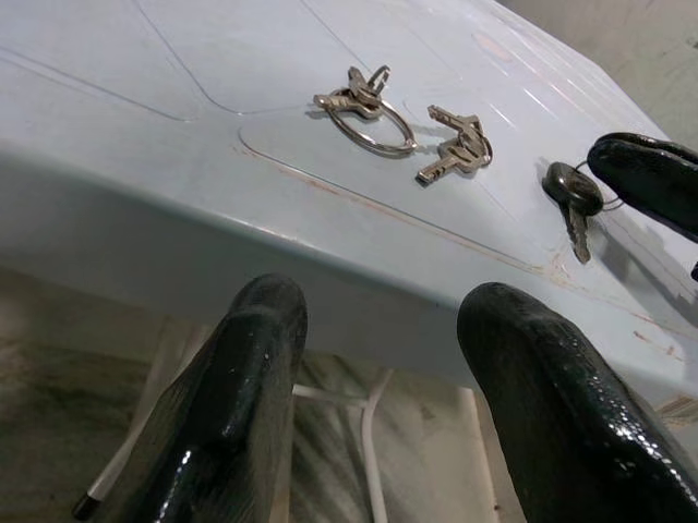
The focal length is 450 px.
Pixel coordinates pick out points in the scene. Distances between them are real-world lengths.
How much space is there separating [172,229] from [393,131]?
11.7 centimetres

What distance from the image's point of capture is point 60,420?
77.1 cm

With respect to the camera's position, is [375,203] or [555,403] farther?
[375,203]

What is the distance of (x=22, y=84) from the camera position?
110mm

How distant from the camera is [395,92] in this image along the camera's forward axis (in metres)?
0.229

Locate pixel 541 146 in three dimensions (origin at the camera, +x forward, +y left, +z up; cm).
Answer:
(28.9, -12.1, 7.5)

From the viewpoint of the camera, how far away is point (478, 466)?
103.4cm

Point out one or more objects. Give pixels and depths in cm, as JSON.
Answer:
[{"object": "silver keys", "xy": [371, 109], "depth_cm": 19.6}]

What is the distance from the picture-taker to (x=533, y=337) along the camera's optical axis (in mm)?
72

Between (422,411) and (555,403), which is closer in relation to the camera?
(555,403)

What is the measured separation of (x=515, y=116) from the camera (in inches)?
12.26

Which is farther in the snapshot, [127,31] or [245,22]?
[245,22]

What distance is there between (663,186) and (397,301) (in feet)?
0.531

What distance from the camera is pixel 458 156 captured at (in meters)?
0.210

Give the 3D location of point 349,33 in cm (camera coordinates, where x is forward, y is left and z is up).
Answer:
(25.8, 0.4, 13.3)

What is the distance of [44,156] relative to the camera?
10.1 centimetres

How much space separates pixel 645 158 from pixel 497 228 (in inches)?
3.74

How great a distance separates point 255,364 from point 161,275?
7.1cm
